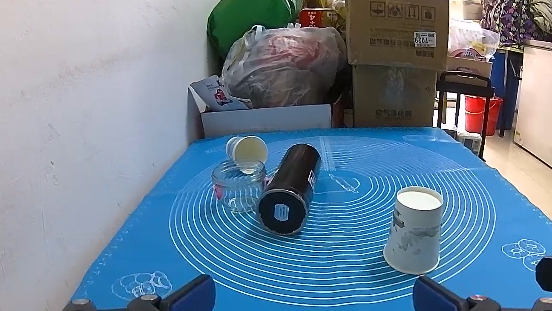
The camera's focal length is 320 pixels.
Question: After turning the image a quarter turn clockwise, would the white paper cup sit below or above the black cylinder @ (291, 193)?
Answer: below

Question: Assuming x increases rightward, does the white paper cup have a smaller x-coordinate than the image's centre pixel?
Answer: no

